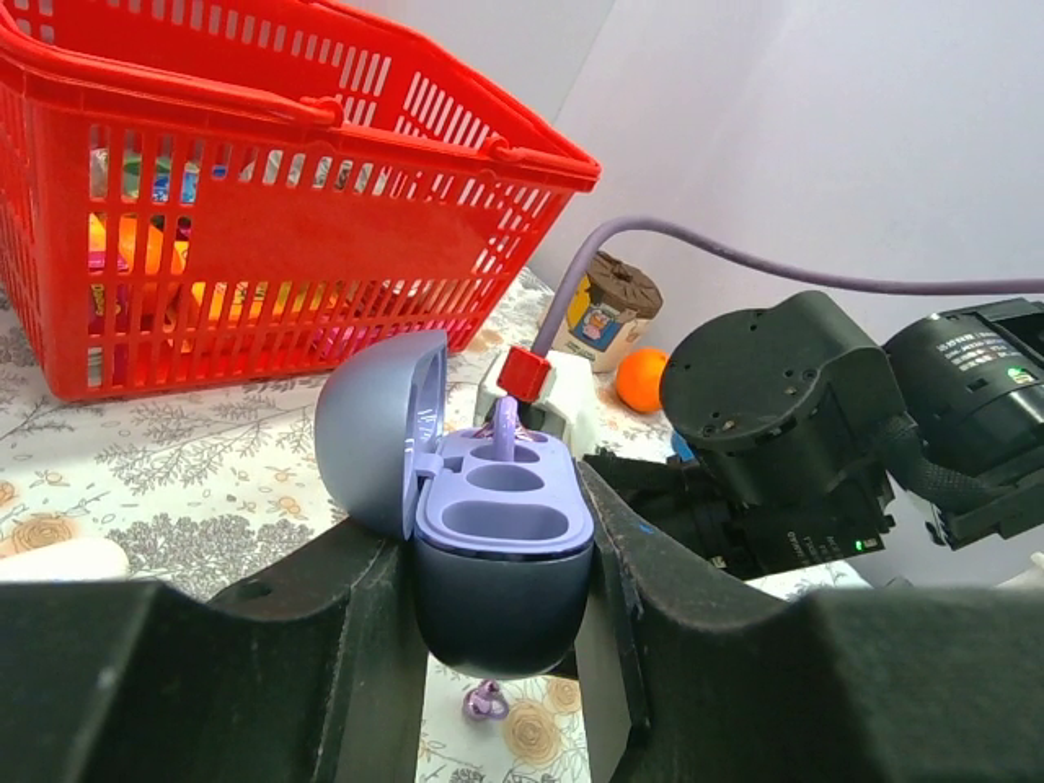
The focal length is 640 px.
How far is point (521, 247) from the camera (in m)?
0.599
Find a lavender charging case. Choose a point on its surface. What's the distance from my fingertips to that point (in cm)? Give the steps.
Where the fingertips would meet: at (503, 474), depth ≈ 14.9 cm
Lavender charging case: at (498, 529), depth ≈ 10.0 cm
Ahead = object depth - fingertip depth = 10.0 - 14.9 = -4.9 cm
Right of the fingertips ≈ 0.0 cm
Down from the fingertips ≈ 0.3 cm
Straight-line distance = √(ahead² + right² + down²) = √((-4.9)² + 0.0² + 0.3²) = 4.9 cm
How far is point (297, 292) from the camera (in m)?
0.472
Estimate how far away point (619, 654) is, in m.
0.080
